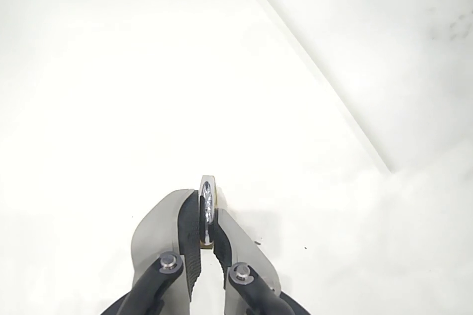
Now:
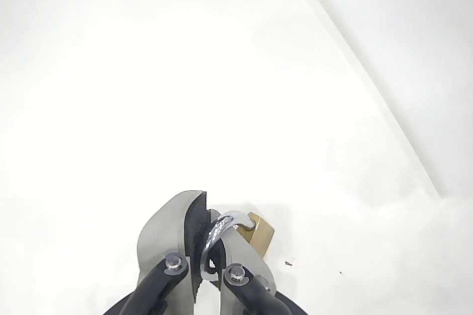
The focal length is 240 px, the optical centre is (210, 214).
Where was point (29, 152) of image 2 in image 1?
[13, 166]
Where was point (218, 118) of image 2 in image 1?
[189, 119]
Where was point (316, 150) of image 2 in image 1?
[281, 141]
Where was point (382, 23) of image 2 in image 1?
[331, 20]
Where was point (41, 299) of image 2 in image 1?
[32, 307]
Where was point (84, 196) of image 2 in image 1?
[68, 203]
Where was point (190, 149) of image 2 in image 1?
[165, 150]
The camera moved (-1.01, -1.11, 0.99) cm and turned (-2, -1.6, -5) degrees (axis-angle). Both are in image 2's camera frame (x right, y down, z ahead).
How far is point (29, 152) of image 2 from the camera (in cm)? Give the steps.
Match in image 1: (13, 166)
Lens distortion: too large to triangulate
Depth ≈ 18.2 cm
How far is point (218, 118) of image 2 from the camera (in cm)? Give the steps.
Match in image 1: (189, 119)
Lens distortion: small
With the camera's turn undone = (189, 119) rotated by (2, 1.6, 5) degrees = (204, 108)
Parallax in x = 204 - 218 = -14 px
Pixels from centre = 204 - 210 = -6 px
Depth = (focal length × move right - pixels from centre × move ahead) / parallax = (240 × (-1.01) - (-6) × 0.99) / (-14) = (-242.4 - (-5.94)) / (-14) = -236.46 / (-14) = 16.9 cm
